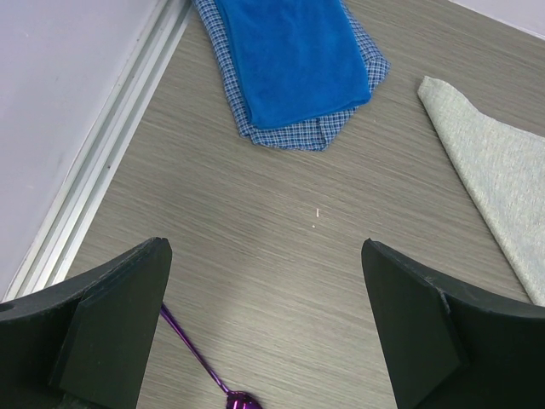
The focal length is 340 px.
> What's the approach-axis offset to the blue checked cloth at column 298, row 132 from the fingertips?
25cm
> Can you see if the blue checked cloth at column 298, row 132 is left of the fingertips?
nope
